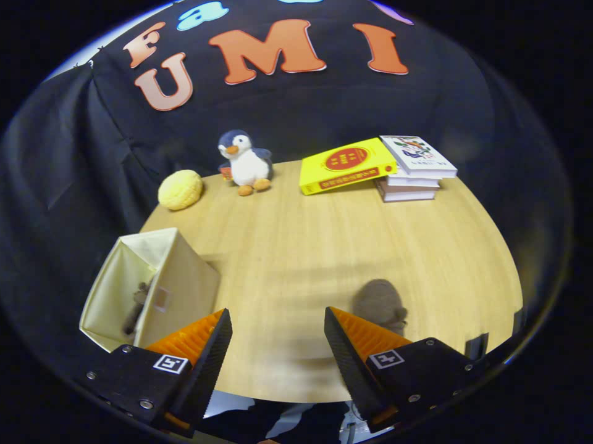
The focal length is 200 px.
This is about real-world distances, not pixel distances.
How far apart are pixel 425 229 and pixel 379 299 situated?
25.7 cm

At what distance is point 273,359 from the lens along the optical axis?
258mm

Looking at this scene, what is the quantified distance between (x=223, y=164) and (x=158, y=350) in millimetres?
630

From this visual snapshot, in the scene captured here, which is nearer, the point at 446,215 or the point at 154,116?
the point at 446,215

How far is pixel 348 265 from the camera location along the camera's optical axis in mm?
376

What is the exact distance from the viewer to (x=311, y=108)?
61.1cm

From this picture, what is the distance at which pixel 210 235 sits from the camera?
0.503 meters

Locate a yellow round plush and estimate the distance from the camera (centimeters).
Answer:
(180,189), 56.6 centimeters

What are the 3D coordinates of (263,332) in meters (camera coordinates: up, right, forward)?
(-0.219, -0.052, 0.299)

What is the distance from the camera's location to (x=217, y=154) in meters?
0.820

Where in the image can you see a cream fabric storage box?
[181,290]

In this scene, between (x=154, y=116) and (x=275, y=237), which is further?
(x=154, y=116)

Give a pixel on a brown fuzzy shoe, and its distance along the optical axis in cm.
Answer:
(136, 307), 29.7 cm

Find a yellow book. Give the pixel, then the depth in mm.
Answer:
(346,164), 510 mm

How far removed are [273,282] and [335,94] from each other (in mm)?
686

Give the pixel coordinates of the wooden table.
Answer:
[317,247]

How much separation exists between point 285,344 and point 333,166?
19.45 inches

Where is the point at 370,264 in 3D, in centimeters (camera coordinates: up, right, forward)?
(-9.2, 14.6, 36.8)

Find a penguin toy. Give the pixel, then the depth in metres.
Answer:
[245, 163], 0.564 metres

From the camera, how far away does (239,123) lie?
687mm

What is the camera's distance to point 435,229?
0.392 meters

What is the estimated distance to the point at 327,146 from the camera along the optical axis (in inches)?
28.69
